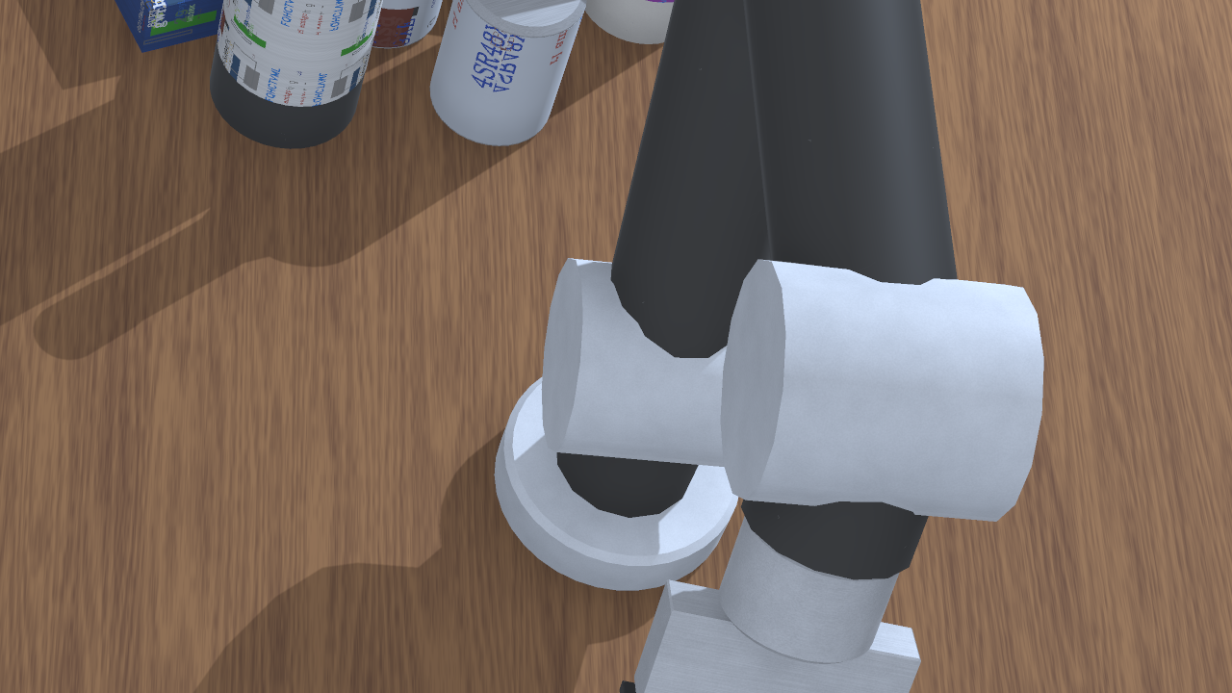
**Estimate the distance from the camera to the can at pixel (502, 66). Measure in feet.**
5.6ft

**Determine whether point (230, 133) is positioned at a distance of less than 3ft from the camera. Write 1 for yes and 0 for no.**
0

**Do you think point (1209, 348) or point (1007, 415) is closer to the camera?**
point (1007, 415)

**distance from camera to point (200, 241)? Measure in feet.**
5.5ft

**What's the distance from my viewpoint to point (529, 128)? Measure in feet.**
5.8ft

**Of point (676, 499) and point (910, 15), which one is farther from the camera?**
point (676, 499)

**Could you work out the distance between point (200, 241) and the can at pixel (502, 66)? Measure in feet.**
0.7ft

